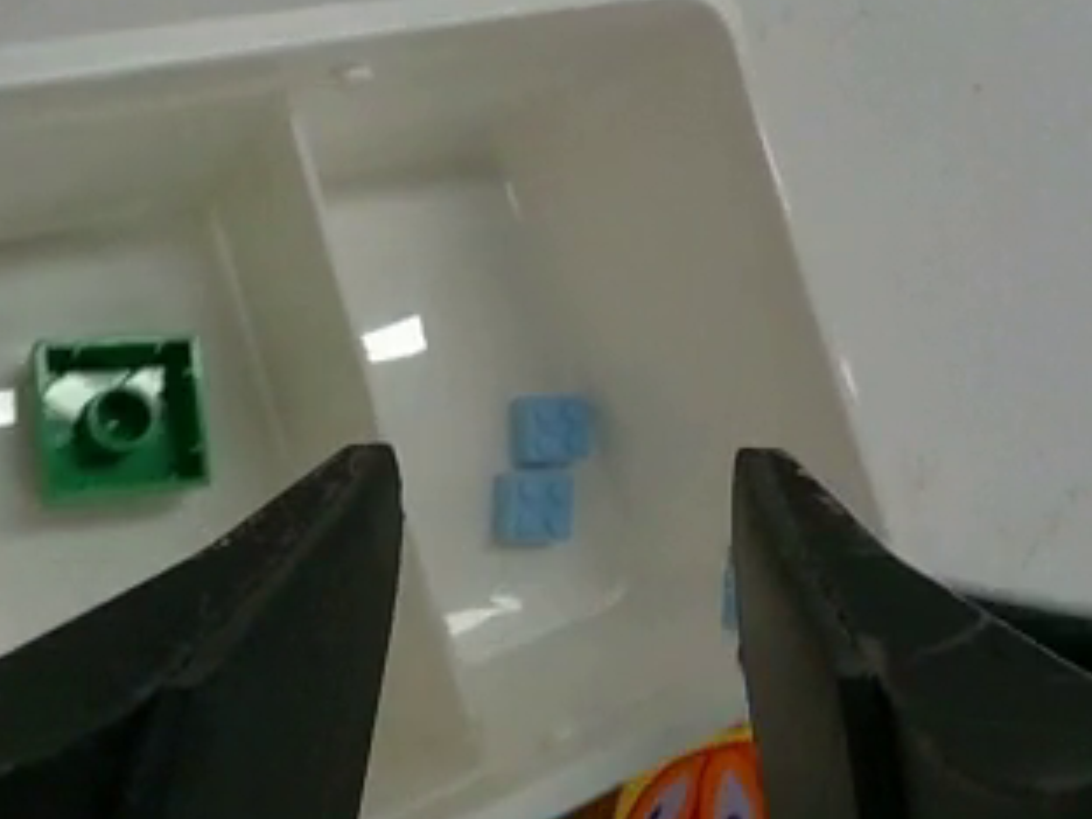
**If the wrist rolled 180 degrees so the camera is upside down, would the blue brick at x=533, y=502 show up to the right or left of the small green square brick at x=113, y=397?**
Left.

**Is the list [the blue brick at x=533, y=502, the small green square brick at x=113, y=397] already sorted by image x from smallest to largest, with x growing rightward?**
No.

